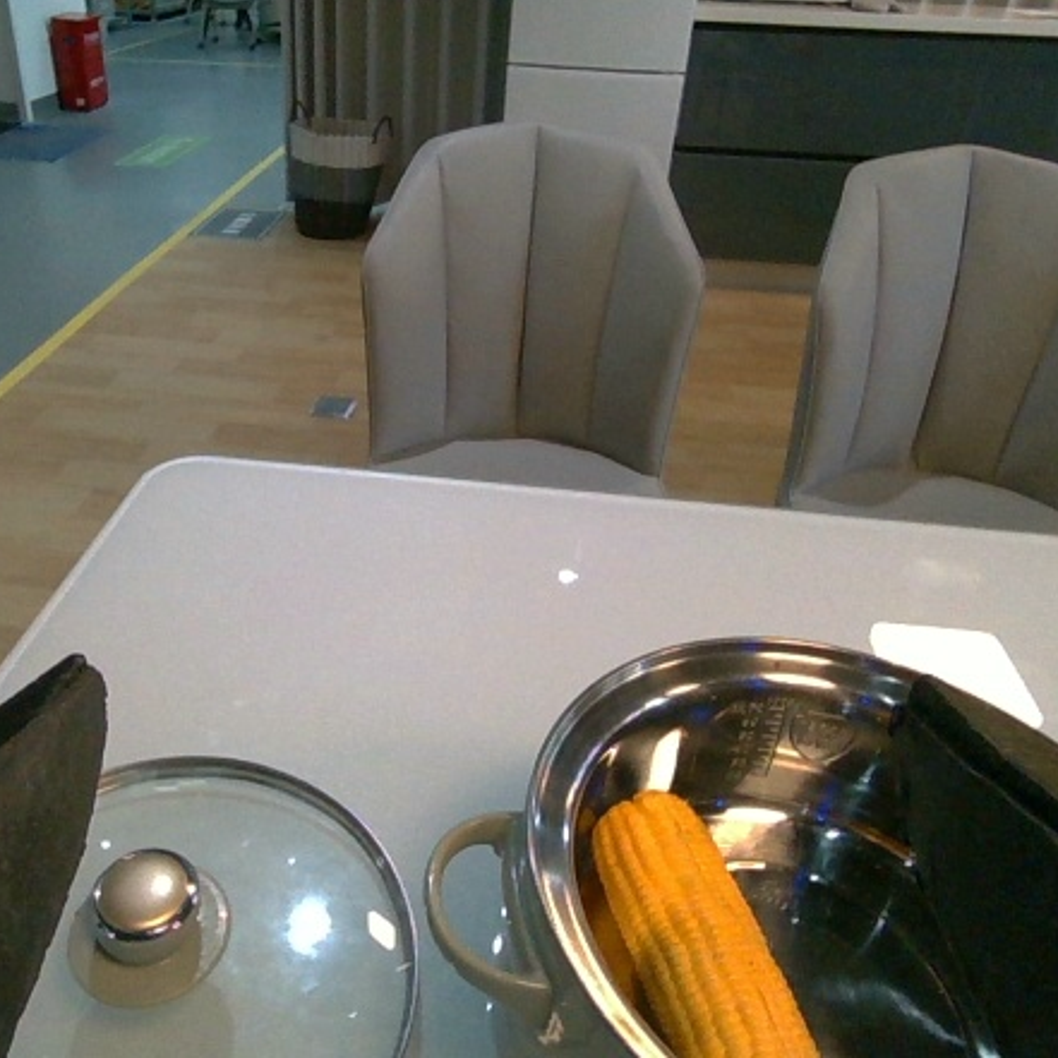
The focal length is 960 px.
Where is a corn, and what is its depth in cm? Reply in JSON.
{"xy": [716, 992], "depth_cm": 32.5}
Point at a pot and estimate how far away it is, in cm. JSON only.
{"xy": [764, 728], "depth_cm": 43.4}
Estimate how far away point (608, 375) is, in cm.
143.2
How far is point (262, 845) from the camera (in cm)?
50.3
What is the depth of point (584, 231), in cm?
138.0
